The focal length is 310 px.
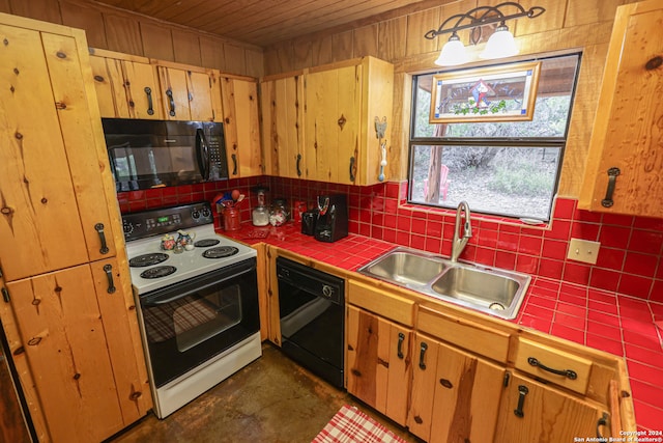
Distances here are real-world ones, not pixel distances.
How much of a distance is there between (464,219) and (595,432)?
1.05 m

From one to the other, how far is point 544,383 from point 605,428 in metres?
0.20

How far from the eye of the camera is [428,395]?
1.54 meters

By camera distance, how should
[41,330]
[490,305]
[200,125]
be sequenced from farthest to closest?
[200,125] > [490,305] > [41,330]

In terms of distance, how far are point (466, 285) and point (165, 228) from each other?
200cm

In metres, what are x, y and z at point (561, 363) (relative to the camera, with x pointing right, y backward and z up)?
(0.85, -1.15, -0.52)

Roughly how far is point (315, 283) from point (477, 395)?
0.98m

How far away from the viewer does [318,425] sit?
177 centimetres

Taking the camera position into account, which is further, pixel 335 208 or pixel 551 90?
pixel 335 208

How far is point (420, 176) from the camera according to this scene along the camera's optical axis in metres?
2.11

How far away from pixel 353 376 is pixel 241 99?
199 cm

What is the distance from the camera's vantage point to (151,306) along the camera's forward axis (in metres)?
1.59

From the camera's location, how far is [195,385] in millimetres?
1899

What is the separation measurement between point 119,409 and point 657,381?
7.60 feet

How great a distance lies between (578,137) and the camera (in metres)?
1.47

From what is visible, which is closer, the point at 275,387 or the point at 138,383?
the point at 138,383

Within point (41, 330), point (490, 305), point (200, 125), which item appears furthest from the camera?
point (200, 125)

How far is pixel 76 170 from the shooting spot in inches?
52.8

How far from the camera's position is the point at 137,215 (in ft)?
6.63

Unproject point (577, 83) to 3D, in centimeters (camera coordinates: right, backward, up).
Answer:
(114, -143, 64)

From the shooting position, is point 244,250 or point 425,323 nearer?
point 425,323

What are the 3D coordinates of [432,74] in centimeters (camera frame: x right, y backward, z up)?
(62, -190, 90)

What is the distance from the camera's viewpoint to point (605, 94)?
1103 millimetres
